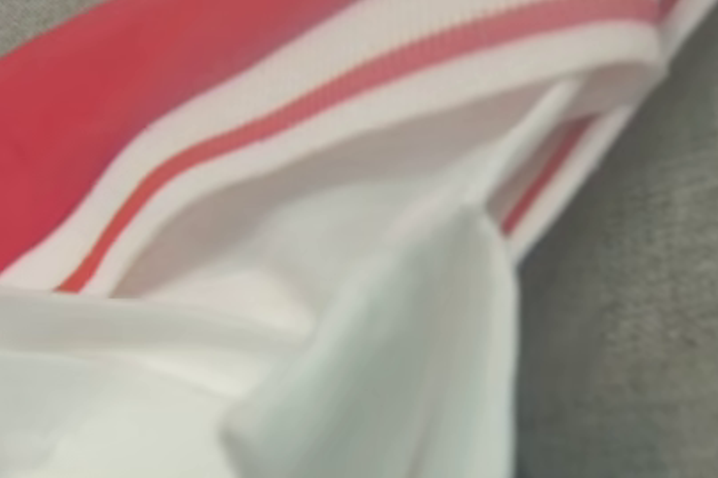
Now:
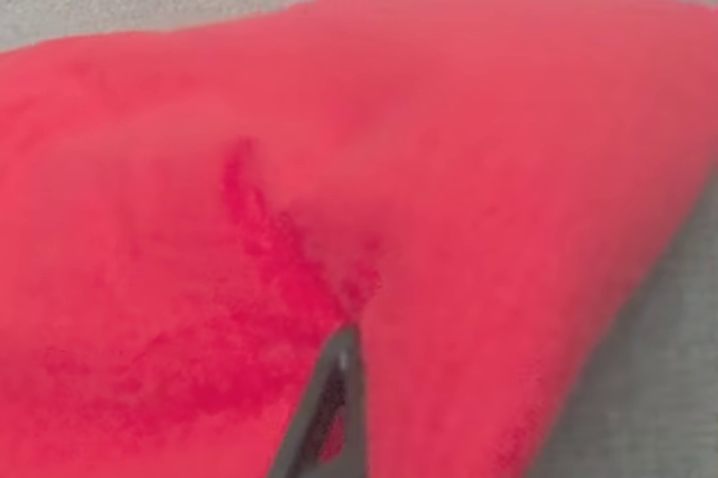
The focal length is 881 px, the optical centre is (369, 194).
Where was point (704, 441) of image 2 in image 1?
out of view
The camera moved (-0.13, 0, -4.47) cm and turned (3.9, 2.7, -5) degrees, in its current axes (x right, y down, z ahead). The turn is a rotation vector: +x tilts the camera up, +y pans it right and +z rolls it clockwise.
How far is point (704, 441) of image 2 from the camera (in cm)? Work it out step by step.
In image 1: out of view, so can't triangulate
Estimated depth ≈ 11.0 cm
